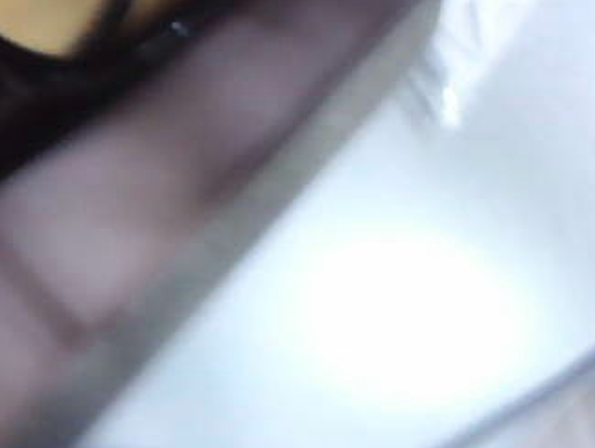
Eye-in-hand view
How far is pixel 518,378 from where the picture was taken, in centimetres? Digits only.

24.5

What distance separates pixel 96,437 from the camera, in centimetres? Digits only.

16.0

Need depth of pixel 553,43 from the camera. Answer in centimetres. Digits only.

25.7

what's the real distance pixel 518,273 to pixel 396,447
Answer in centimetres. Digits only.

6.7

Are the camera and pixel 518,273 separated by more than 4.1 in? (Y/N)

Y

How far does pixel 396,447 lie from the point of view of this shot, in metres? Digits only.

0.211

